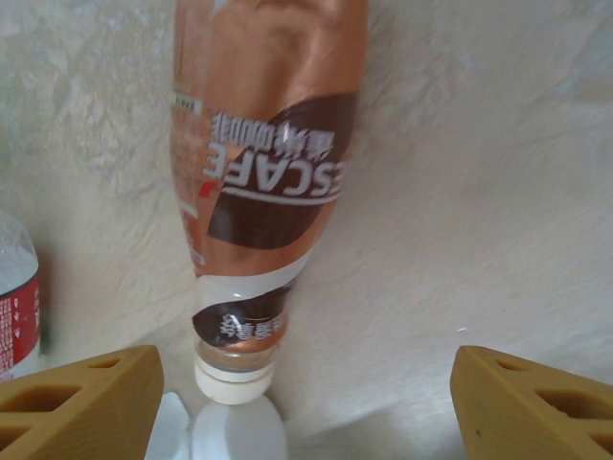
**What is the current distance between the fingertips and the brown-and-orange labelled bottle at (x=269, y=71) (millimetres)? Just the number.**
72

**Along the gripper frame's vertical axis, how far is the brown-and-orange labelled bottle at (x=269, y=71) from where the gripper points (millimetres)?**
up 65

